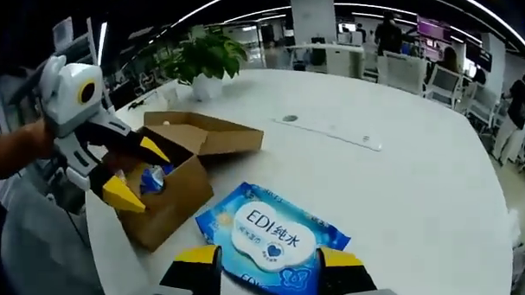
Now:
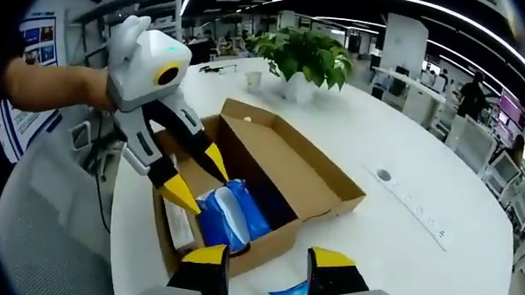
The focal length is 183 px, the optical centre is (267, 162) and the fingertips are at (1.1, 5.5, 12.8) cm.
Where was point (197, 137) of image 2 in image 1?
[129, 136]
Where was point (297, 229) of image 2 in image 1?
[207, 175]
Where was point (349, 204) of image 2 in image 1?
[251, 144]
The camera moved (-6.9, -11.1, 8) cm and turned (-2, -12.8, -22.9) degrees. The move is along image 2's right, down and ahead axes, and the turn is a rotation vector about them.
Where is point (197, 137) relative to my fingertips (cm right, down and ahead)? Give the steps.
Match in image 1: (129, 136)
Lens distortion: too large to triangulate
Depth ≈ 19.4 cm
Right of the camera ≈ -7.8 cm
Down from the camera ≈ -2.9 cm
Offset = (right, down, depth) − fingertips = (-7.8, -2.9, 19.4) − (1.1, 5.5, 12.8) = (-8.9, -8.4, 6.6) cm
Between the fingers? no
